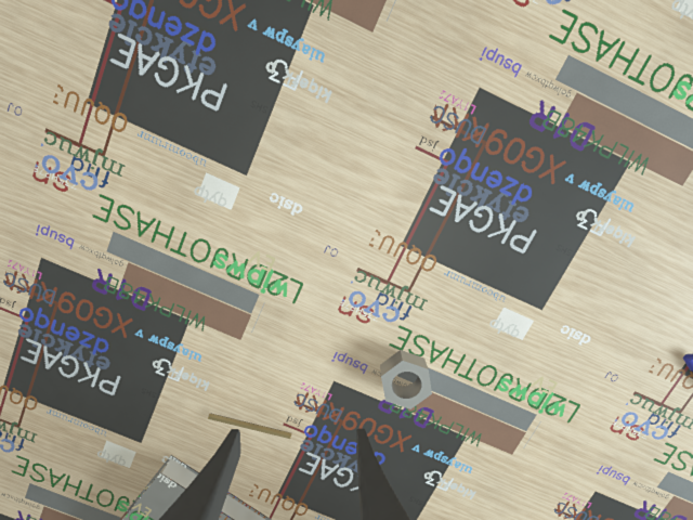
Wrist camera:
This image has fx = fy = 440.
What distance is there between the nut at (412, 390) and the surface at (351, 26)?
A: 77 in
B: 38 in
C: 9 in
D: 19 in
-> C
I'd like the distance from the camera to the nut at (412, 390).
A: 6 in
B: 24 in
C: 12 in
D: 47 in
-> C
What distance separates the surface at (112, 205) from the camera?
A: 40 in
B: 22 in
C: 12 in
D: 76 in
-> C
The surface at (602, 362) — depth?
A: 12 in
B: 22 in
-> A
